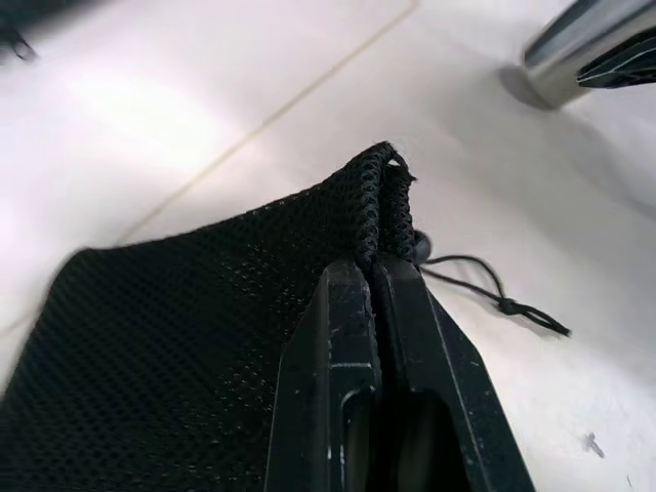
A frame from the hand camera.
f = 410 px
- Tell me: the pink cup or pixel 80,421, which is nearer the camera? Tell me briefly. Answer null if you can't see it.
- null
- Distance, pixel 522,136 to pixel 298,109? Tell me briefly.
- Somewhere around 5.2 inches.
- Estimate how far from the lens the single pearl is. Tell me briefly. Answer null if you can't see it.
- null
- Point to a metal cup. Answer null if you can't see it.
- 568,51
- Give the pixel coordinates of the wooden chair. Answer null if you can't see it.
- null
